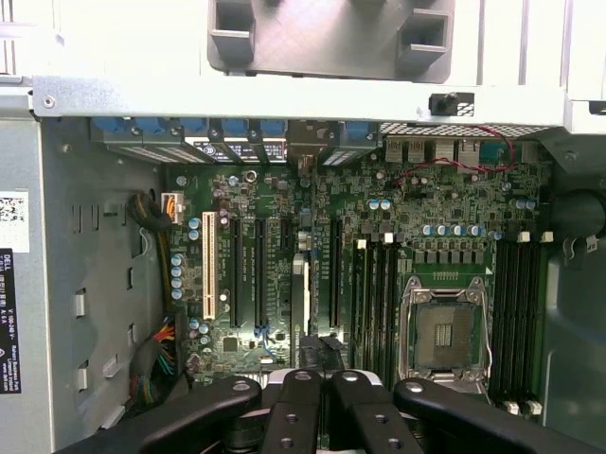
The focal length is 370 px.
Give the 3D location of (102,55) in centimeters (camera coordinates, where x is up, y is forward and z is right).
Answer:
(14.6, 30.5, -16.5)

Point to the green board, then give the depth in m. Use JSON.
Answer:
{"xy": [445, 213], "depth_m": 0.312}

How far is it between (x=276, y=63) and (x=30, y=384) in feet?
0.902

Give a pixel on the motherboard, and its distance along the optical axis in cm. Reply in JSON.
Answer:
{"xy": [285, 218], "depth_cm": 30.7}

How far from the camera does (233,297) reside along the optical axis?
1.001ft

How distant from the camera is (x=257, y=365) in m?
0.313

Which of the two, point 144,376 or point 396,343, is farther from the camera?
point 396,343

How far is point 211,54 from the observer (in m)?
0.308

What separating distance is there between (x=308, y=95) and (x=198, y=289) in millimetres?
205

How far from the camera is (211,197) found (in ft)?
0.994

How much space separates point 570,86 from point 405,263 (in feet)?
0.716

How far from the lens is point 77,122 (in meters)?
0.179

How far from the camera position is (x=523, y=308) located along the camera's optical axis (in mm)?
318

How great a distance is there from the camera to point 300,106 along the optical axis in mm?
154

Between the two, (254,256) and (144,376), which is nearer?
(144,376)

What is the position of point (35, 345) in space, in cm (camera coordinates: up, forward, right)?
(-5.0, 16.1, -11.7)

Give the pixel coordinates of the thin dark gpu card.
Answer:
[301,303]

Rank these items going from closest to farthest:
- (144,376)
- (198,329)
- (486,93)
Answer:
(486,93), (144,376), (198,329)

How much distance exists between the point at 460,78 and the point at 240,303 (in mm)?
271

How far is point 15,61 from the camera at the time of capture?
0.300 m
